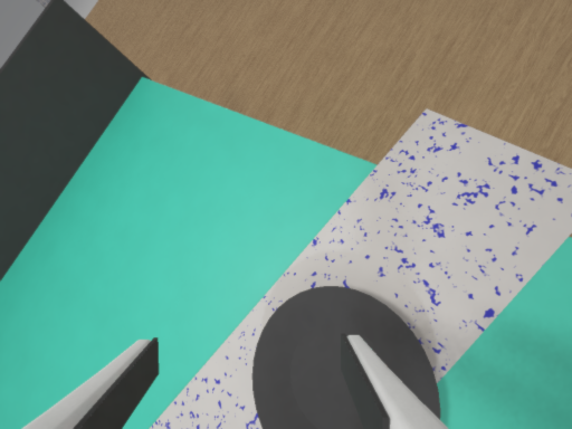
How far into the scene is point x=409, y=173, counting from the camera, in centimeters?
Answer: 33.6 centimeters
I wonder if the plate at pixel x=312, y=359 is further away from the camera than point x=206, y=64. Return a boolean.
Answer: False
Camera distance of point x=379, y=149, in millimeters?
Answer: 1218 millimeters
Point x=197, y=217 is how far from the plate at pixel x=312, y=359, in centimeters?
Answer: 29.1 centimeters
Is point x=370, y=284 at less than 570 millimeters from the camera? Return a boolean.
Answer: True
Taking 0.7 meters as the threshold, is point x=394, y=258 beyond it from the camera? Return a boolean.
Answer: False
